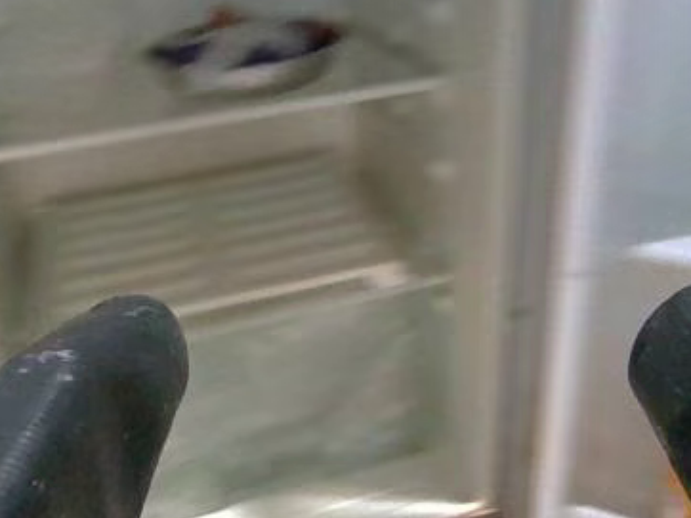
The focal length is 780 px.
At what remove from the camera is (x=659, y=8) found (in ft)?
1.189

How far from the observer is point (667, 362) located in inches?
3.65

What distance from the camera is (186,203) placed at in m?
0.786

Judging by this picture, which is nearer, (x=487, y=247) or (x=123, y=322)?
(x=123, y=322)

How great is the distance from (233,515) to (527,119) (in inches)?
18.57

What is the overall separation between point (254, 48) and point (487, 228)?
0.218 m

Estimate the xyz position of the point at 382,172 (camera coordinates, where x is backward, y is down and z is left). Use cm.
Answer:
(-79.3, -8.6, -3.8)

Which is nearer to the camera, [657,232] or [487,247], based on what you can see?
[657,232]

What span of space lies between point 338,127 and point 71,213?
11.43 inches

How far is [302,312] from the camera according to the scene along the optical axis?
0.649 meters

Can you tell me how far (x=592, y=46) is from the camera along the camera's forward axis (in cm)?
36.3

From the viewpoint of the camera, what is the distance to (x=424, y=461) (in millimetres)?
772

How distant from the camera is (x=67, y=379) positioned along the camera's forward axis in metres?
0.072

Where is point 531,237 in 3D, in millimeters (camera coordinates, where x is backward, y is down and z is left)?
(-506, -13, -122)

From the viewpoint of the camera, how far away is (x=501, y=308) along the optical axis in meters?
0.557

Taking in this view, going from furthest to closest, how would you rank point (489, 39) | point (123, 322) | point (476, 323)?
point (476, 323), point (489, 39), point (123, 322)

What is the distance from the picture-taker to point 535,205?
0.491 meters

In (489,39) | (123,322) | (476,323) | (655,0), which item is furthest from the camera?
(476,323)

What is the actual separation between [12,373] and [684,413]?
7.2cm

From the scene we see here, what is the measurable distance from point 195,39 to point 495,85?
24.6 cm

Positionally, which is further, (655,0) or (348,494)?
(348,494)

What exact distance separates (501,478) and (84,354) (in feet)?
2.121

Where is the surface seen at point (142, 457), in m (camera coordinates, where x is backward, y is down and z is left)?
(-0.088, 0.023, 0.023)
